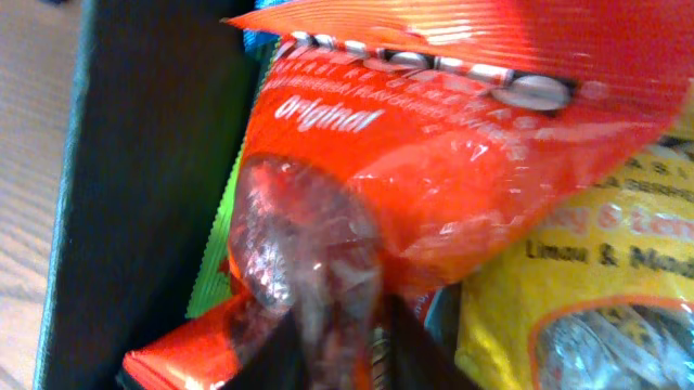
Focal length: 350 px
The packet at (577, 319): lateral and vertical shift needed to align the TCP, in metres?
0.057 to the right, 0.008 up

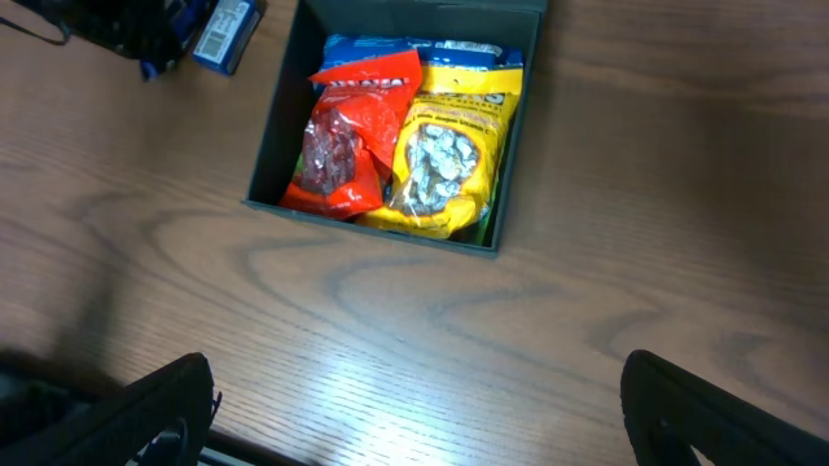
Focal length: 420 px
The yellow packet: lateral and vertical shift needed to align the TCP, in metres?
0.033 to the right, 0.012 up

